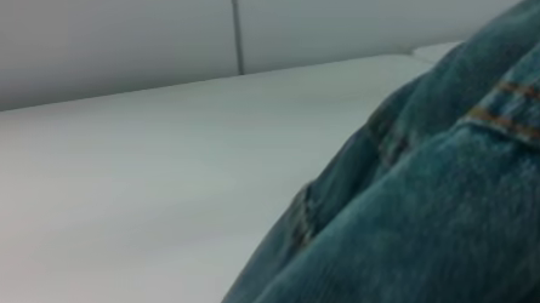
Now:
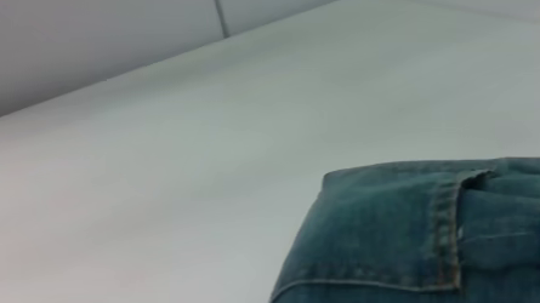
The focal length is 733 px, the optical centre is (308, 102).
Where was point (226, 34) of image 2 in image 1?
[243, 71]
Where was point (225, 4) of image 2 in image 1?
[245, 38]
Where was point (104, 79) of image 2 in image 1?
[95, 97]
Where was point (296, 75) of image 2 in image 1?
[310, 137]
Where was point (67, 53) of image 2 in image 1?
[59, 62]
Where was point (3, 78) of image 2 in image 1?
out of view
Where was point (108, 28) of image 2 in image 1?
[111, 42]
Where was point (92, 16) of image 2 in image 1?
[96, 25]
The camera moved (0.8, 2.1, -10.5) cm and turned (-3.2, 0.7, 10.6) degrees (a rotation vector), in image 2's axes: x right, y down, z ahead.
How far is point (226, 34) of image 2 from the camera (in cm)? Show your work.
In image 1: (243, 71)
Lens distortion: small
With the camera's turn undone = (243, 71) rotated by (3.2, -0.7, -10.6) degrees = (225, 43)
Shift in y = 43 − 34 = 9 px, too small to triangulate
Estimated depth ≈ 92.2 cm
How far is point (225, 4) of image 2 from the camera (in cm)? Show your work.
In image 1: (245, 38)
Lens distortion: small
With the camera's turn undone = (245, 38) rotated by (3.2, -0.7, -10.6) degrees = (221, 10)
Shift in y = 10 − 4 = 6 px, too small to triangulate
Estimated depth ≈ 91.2 cm
